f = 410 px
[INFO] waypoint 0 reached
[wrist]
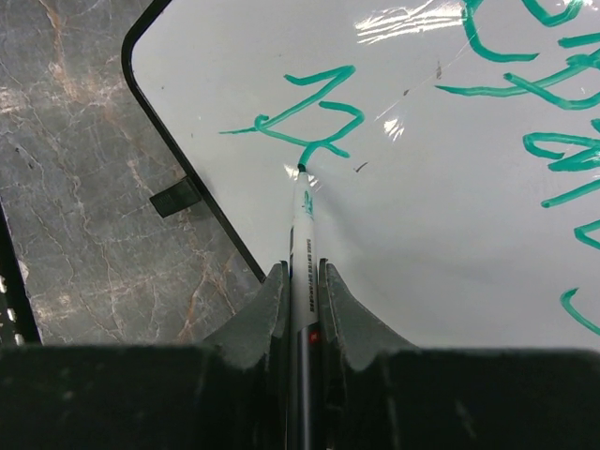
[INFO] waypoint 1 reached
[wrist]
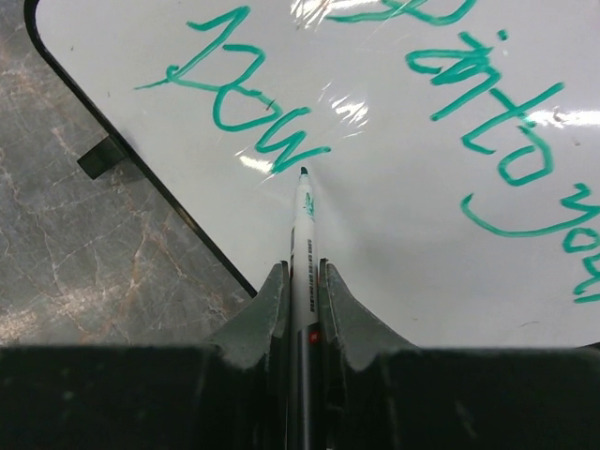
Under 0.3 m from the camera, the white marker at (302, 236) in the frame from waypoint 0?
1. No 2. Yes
2
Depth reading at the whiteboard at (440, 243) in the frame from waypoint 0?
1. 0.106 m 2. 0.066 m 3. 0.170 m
3
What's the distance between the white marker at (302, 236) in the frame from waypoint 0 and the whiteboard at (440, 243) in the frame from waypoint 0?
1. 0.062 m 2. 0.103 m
1
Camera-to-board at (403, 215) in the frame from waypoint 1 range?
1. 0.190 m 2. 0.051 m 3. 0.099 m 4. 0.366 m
1
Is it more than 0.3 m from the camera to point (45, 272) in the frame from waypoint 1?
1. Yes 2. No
2
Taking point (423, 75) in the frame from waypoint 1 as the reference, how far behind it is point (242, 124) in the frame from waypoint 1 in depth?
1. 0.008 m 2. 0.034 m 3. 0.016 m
2
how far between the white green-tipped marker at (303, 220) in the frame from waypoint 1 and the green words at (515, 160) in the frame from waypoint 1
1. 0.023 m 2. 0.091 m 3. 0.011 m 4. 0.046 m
2
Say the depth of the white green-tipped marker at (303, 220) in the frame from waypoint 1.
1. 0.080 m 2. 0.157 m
2
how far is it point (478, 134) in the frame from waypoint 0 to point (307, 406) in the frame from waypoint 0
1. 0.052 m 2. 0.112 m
2
